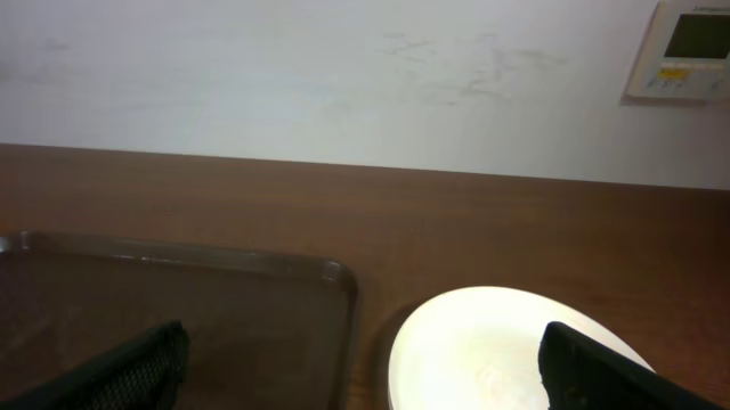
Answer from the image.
[request] How far is the white plate at pixel 462,366 from the end of the gripper fingers (millimetres)?
[reply] approx. 223 mm
